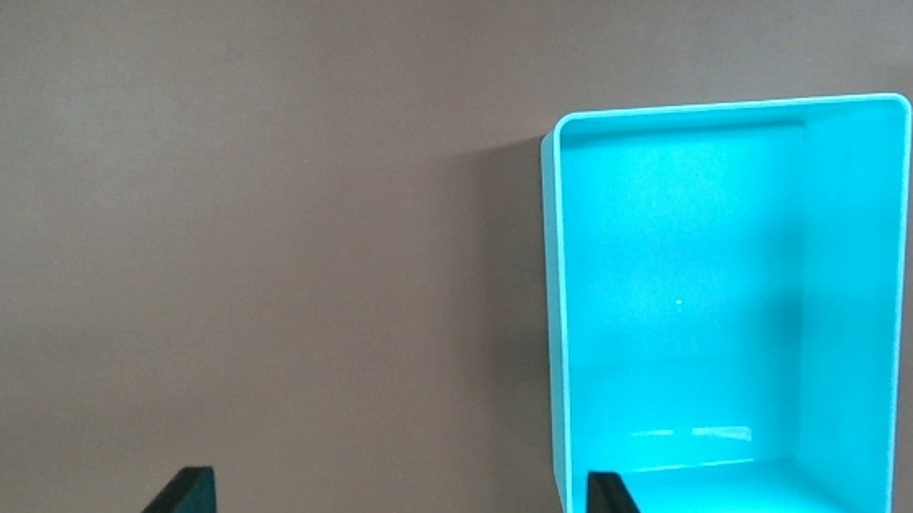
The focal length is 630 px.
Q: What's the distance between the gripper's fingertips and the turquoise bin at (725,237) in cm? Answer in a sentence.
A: The distance from the fingertips to the turquoise bin is 44.3 cm.
